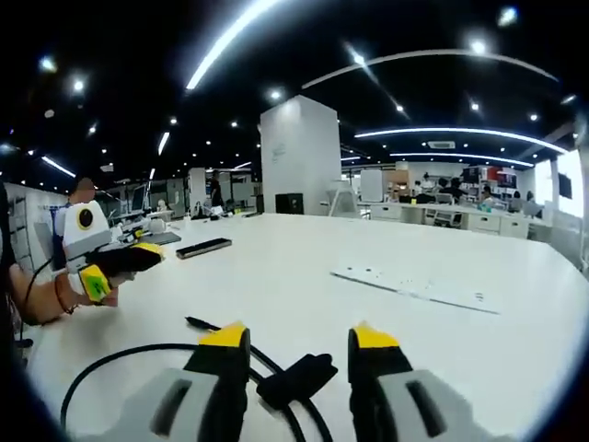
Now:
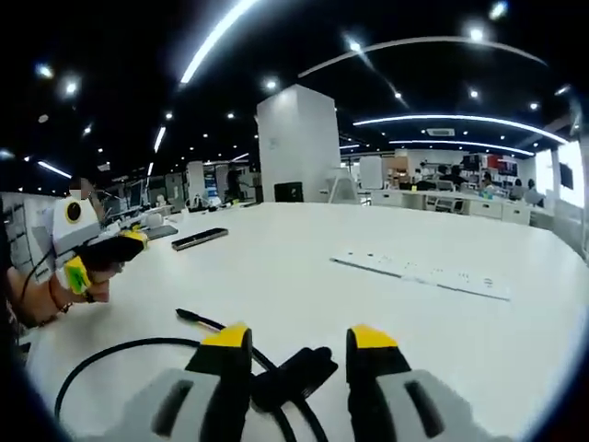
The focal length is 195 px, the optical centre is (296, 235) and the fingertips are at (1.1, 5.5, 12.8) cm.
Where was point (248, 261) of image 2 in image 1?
[251, 273]
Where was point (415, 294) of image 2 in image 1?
[411, 307]
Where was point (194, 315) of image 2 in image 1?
[204, 323]
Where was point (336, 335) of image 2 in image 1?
[335, 343]
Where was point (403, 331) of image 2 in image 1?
[403, 339]
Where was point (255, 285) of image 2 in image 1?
[259, 296]
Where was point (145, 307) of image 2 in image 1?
[153, 312]
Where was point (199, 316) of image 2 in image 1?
[209, 324]
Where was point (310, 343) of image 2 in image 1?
[312, 351]
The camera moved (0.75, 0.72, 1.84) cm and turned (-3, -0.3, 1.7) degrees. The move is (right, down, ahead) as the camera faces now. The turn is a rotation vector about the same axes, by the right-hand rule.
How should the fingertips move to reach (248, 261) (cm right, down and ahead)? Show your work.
Same point in image 1: (251, 273)
Lens distortion: small
Without the rotation = (251, 273) rotated by (3, 0.3, -1.7) degrees = (253, 264)
Shift in x = 253 - 248 = 5 px, too small to triangulate
Depth by eye ≈ 34.0 cm
Right of the camera ≈ -8.7 cm
Down from the camera ≈ 4.7 cm
From the fingertips = (right, down, depth) - fingertips = (-8.7, 4.7, 34.0) - (1.1, 5.5, 12.8) = (-9.8, -0.8, 21.2) cm
Between the fingers? no
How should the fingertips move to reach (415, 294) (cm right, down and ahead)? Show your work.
Same point in image 1: (411, 307)
Lens distortion: too large to triangulate
Depth by eye ≈ 19.2 cm
Right of the camera ≈ 14.1 cm
Down from the camera ≈ 7.0 cm
From the fingertips = (right, down, depth) - fingertips = (14.1, 7.0, 19.2) - (1.1, 5.5, 12.8) = (13.0, 1.5, 6.4) cm
Between the fingers? no
